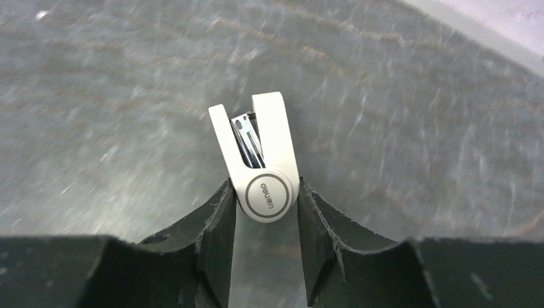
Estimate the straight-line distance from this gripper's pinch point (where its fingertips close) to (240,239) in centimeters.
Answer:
3.8

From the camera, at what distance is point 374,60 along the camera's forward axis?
18.0cm

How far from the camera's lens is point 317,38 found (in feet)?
0.587

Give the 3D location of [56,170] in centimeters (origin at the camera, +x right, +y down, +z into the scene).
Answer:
(-12.2, 0.9, 15.6)

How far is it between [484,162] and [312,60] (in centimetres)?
13.0

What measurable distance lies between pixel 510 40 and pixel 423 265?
236 mm

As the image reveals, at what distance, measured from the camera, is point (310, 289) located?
0.100 m

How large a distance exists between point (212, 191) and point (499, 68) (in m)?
0.209

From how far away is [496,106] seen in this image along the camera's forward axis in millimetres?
184

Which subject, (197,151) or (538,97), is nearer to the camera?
(197,151)

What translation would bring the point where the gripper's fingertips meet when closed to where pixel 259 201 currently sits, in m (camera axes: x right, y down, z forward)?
(-0.004, 0.005, -0.017)

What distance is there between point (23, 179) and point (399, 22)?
0.820 ft

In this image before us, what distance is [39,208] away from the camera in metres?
0.153

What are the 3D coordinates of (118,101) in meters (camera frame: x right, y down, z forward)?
(-0.090, -0.032, 0.163)

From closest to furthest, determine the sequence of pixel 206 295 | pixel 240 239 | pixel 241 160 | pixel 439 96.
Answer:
pixel 206 295
pixel 241 160
pixel 240 239
pixel 439 96

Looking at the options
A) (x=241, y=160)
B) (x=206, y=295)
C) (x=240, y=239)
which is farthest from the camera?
(x=240, y=239)

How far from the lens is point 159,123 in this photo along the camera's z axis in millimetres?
164

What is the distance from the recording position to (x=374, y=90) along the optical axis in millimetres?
178

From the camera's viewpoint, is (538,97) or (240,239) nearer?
(240,239)

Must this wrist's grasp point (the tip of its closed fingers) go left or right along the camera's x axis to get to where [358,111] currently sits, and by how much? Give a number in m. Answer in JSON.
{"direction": "right", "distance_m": 0.058}

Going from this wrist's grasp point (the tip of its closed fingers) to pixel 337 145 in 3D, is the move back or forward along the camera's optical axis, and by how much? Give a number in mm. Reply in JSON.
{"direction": "forward", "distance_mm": 22}

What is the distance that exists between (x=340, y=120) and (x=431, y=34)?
0.090m

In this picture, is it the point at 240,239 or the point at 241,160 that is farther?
the point at 240,239

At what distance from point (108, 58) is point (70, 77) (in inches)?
0.96

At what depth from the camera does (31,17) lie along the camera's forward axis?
0.165 m

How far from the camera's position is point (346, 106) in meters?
0.175

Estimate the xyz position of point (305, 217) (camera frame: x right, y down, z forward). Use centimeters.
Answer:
(1.4, 2.5, 11.2)
